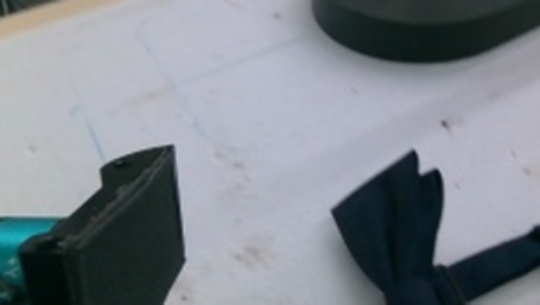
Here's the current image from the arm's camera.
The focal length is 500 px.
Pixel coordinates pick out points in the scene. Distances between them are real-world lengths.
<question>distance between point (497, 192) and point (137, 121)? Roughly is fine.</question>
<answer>Roughly 8 inches.</answer>
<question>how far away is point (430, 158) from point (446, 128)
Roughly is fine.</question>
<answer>Roughly 1 inch.</answer>
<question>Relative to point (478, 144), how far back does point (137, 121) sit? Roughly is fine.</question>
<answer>Roughly 2 inches.</answer>
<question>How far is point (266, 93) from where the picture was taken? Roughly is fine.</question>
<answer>Roughly 12 inches.</answer>
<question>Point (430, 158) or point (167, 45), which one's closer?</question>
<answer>Point (430, 158).</answer>
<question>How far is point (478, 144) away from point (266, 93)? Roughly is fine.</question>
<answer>Roughly 5 inches.</answer>
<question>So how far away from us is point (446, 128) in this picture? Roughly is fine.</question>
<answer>Roughly 10 inches.</answer>
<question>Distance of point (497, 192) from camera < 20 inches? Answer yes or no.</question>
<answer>Yes.</answer>
